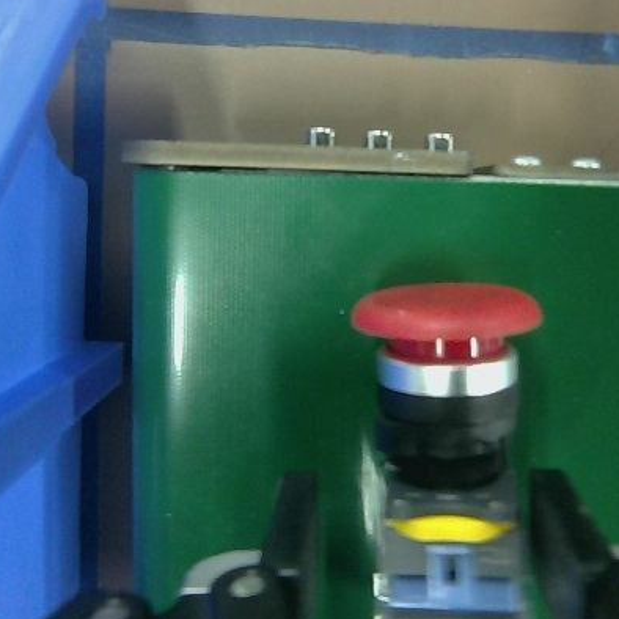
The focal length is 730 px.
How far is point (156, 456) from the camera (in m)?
0.170
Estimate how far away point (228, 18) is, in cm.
23.4
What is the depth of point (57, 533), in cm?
21.8
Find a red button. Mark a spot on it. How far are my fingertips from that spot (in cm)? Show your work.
Where the fingertips would meet: pixel (420, 515), depth ~ 16.0 cm
Red button: pixel (448, 314), depth ~ 14.7 cm
Forward = object depth - fingertip depth = 14.7 - 16.0 = -1.3 cm
Right of the fingertips ~ 0.5 cm
Down from the fingertips ~ -4.5 cm
Straight-line distance = sqrt(forward**2 + right**2 + down**2) = sqrt((-1.3)**2 + 0.5**2 + (-4.5)**2) = 4.7 cm
